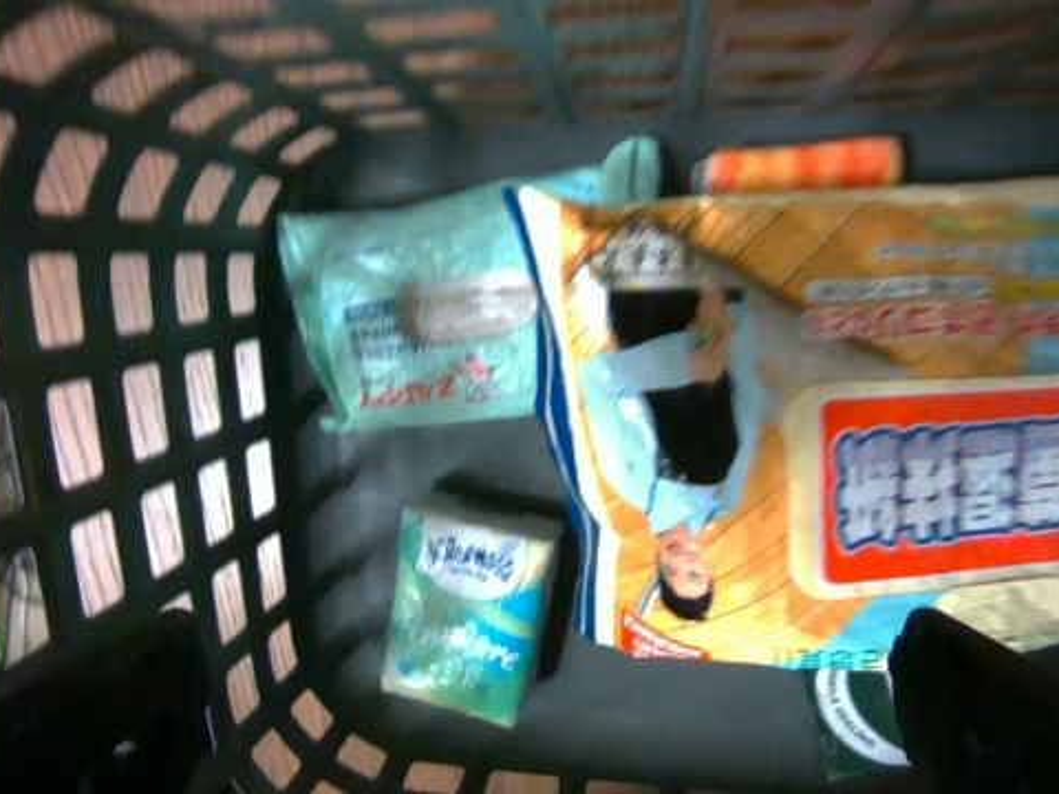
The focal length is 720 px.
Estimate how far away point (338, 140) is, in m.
0.225
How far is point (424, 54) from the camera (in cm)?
15.6
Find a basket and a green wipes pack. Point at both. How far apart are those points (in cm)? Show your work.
Basket: pixel (118, 287), depth ≈ 18.9 cm
Green wipes pack: pixel (475, 554), depth ≈ 23.8 cm
Difference in the image plane ≈ 12.2 cm
Depth difference = 23.8 − 18.9 = 4.9 cm
Distance = √(difference in the image plane² + depth difference²) = √(12.2² + 4.9²) = 13.1 cm
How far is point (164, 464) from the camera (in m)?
0.204
